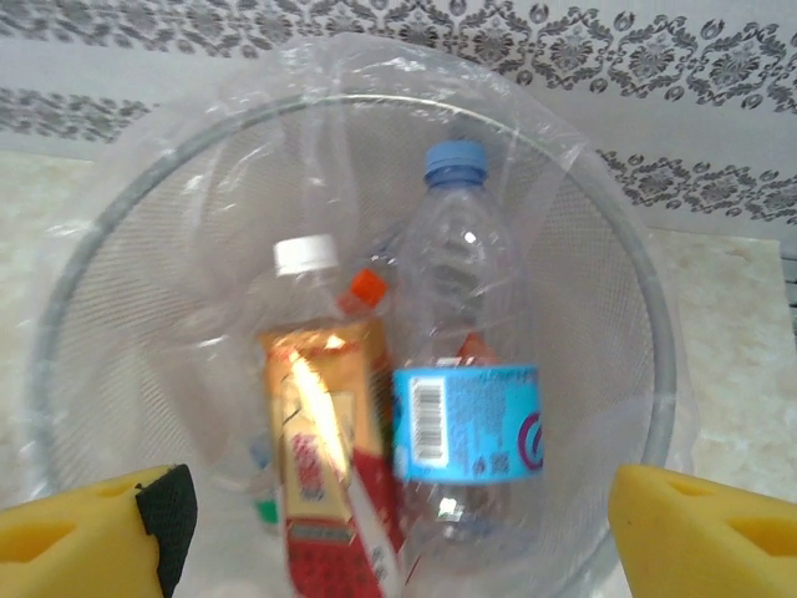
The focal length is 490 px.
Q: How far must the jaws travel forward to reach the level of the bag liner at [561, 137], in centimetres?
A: Approximately 17.4 centimeters.
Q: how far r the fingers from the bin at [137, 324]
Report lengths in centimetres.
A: Approximately 19.7 centimeters.
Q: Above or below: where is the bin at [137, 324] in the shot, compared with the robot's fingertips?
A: Above.
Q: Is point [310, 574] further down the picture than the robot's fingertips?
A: Yes.
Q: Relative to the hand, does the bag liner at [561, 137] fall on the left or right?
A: Right.
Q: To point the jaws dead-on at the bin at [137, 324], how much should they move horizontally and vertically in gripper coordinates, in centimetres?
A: 12.9 centimeters to the left, then 4.1 centimeters down.
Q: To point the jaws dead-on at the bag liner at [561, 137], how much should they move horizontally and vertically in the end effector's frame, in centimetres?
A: 7.7 centimeters to the right, then 4.3 centimeters up.
